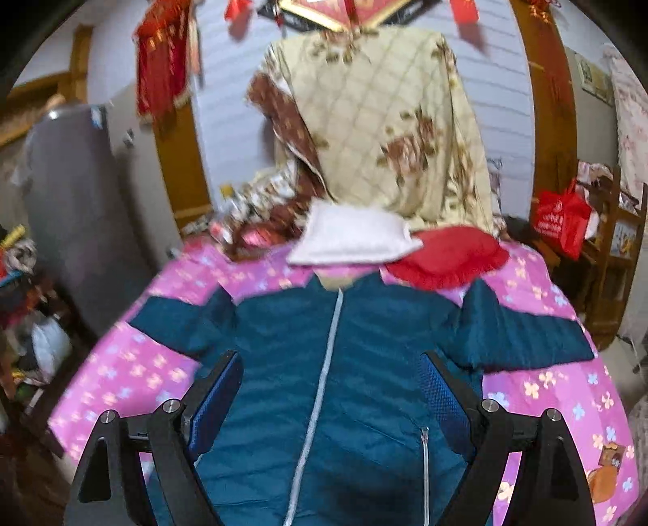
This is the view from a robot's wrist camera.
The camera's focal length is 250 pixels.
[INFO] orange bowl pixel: No orange bowl visible
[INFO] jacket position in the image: (x=324, y=364)
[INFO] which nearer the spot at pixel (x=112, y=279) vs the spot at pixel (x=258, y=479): spot at pixel (x=258, y=479)
